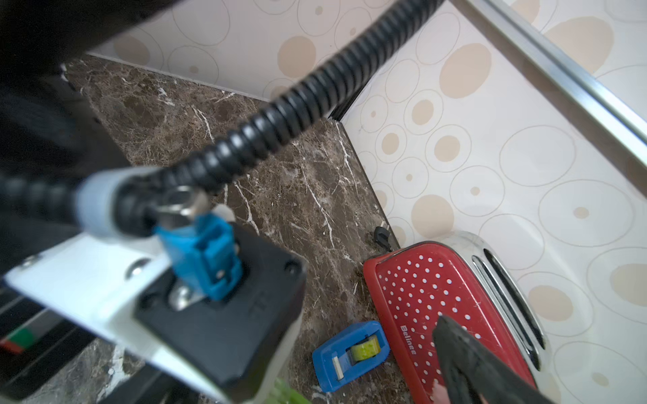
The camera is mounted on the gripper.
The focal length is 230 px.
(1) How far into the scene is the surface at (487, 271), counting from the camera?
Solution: 357 mm
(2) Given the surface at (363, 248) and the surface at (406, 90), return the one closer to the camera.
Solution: the surface at (363, 248)
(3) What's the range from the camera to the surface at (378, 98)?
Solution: 680 mm
